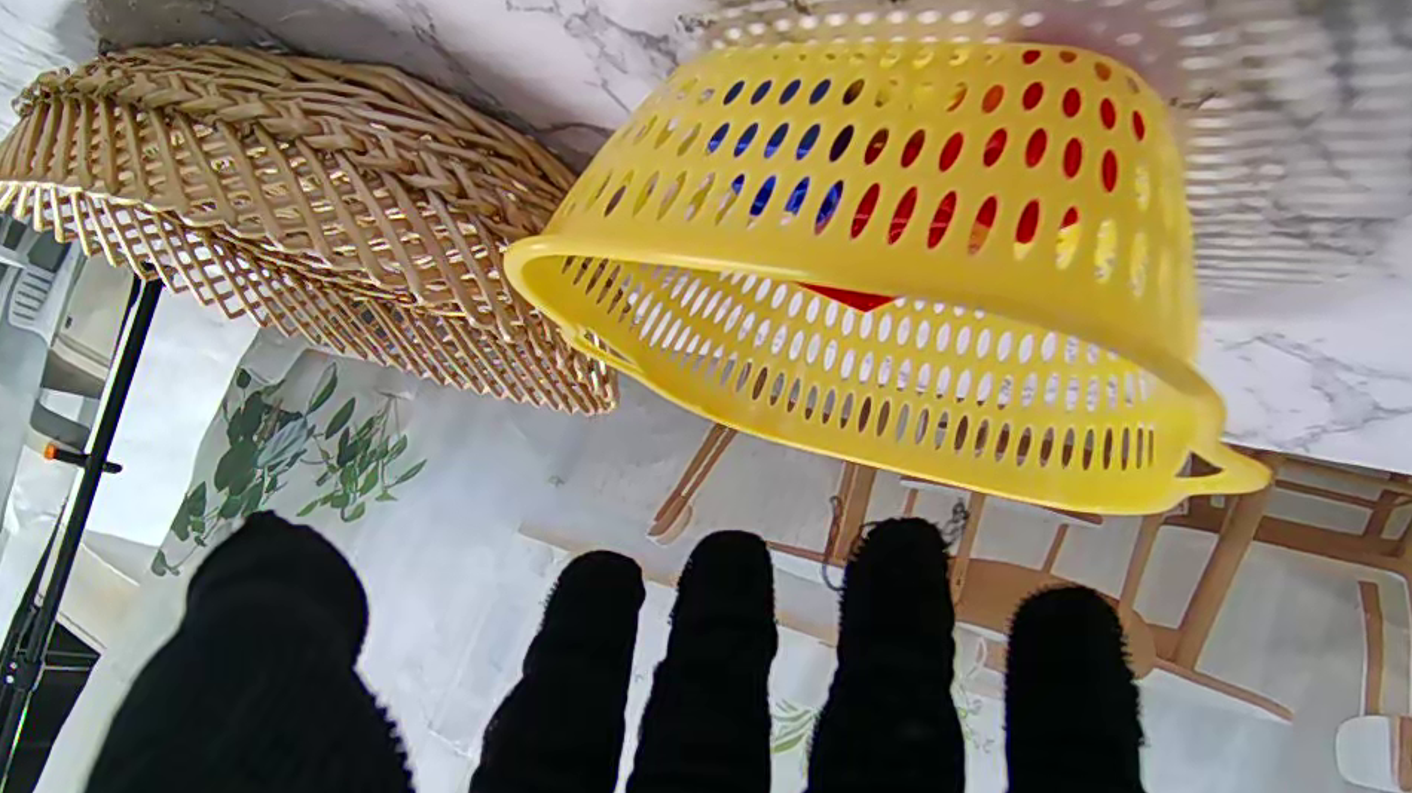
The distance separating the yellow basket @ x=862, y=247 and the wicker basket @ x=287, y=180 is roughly 7.5 in.
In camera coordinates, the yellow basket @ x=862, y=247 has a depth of 5.5 in.
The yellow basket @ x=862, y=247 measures 5.8 in across.
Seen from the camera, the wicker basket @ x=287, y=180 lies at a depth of 9.7 in.
